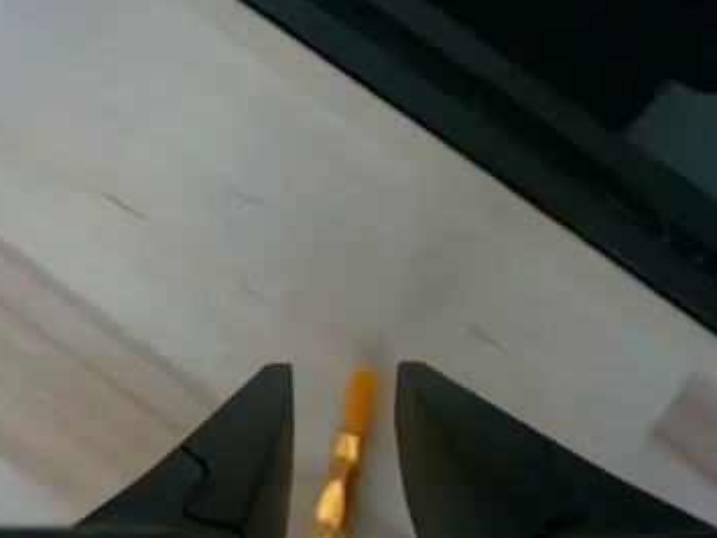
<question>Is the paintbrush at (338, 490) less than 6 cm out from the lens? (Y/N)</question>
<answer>N</answer>
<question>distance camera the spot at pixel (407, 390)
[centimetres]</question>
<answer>9.9 cm</answer>
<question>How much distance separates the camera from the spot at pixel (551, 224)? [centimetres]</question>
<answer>12.7 cm</answer>
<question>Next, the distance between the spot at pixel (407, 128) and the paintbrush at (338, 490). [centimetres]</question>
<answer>6.8 cm</answer>
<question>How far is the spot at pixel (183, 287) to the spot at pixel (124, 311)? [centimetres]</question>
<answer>1.2 cm</answer>
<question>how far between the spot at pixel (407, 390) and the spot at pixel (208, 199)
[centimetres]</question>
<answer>5.2 cm</answer>
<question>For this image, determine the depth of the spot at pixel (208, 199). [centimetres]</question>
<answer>12.1 cm</answer>
